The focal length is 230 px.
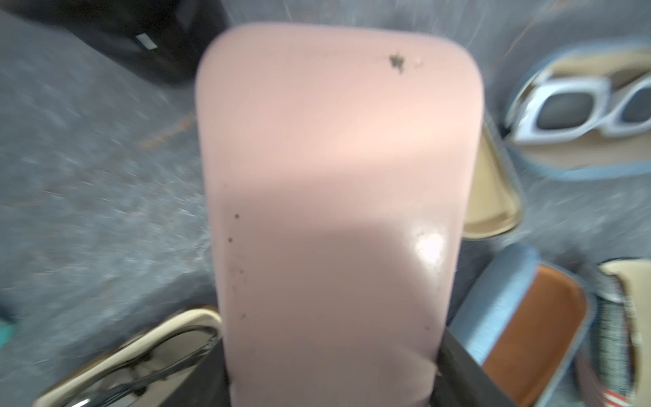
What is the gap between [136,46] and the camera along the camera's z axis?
14.2cm

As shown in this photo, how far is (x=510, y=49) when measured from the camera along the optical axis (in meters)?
0.219

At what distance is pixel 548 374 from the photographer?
17.3cm

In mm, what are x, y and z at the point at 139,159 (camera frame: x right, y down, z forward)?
(-159, -32, 192)

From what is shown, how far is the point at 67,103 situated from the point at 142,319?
0.585 ft

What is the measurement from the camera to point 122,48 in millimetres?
142

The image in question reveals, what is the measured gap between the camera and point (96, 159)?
0.189 metres

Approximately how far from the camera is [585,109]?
0.634 feet

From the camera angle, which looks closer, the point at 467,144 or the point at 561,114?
the point at 467,144

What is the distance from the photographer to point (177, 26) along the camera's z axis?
0.144 metres

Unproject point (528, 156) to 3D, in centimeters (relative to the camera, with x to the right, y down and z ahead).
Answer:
(17.4, -3.6, 19.7)

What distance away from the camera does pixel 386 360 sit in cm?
6.3

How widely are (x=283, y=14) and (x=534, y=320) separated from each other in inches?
12.81

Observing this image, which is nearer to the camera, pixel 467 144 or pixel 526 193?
pixel 467 144

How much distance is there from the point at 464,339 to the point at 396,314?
0.518 ft

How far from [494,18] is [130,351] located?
1.382 feet

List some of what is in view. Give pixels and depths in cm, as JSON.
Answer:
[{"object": "pink case", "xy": [334, 175], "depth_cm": 5.4}]

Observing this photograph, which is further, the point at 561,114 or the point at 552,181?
the point at 552,181
